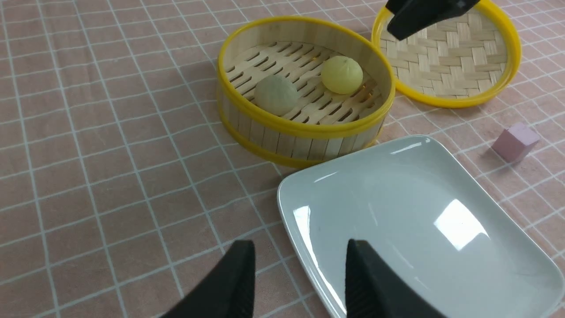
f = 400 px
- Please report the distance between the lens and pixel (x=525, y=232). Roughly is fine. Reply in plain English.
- That's 45 centimeters.
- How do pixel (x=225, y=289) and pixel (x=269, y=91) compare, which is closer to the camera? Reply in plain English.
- Pixel (x=225, y=289) is closer.
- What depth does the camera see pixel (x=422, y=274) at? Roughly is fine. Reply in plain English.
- It's roughly 39 centimeters from the lens.
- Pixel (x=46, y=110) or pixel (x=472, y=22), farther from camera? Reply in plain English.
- That's pixel (x=472, y=22).
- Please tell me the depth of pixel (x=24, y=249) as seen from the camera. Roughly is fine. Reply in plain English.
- Its depth is about 36 centimeters.
